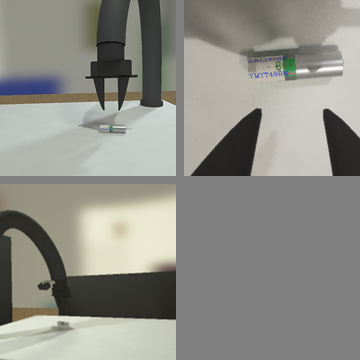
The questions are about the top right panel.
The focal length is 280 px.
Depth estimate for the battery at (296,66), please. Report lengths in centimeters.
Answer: Roughly 18.9 centimeters.
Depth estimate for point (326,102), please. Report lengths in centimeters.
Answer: Roughly 22.8 centimeters.
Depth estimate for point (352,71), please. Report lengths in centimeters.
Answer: Roughly 20.9 centimeters.
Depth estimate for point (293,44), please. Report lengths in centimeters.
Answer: Roughly 19.8 centimeters.
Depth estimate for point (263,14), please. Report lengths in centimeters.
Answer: Roughly 18.5 centimeters.
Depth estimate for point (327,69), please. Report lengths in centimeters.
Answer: Roughly 18.7 centimeters.
